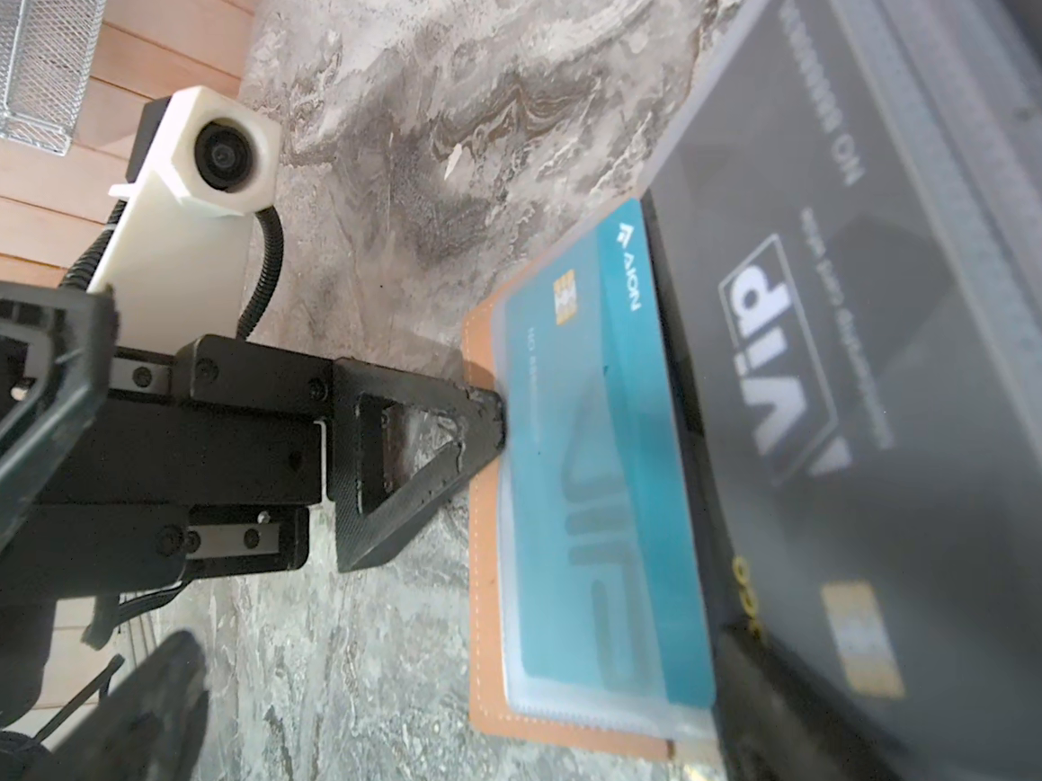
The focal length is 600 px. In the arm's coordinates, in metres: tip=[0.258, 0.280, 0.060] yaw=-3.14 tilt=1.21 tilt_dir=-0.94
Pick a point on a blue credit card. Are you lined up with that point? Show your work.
Blue credit card: at (607, 578)
Where the gripper would land if lowered straight down: (599, 648)
Error right in the picture ≈ 0.004 m
Error up in the picture ≈ 0.011 m
Picture right, in the arm's axes = (cos(yaw), sin(yaw)) = (cos(-3.14), sin(-3.14)) = (-1.000, -0.002)
Picture up, in the arm's axes = (-sin(yaw), cos(yaw)) = (0.002, -1.000)
Move = error right * picture right + error up * picture up = 0.004 * (-1.000, -0.002) + 0.011 * (0.002, -1.000) = (-0.004, -0.011) m
New position = tip + move = (0.258, 0.280) + (-0.004, -0.011) = (0.254, 0.269) m
Distance to move = sqrt((-0.004)^2 + (-0.011)^2) = 0.012 m
Lined up (within 0.02 m)? 0.012 < 0.02, so yes
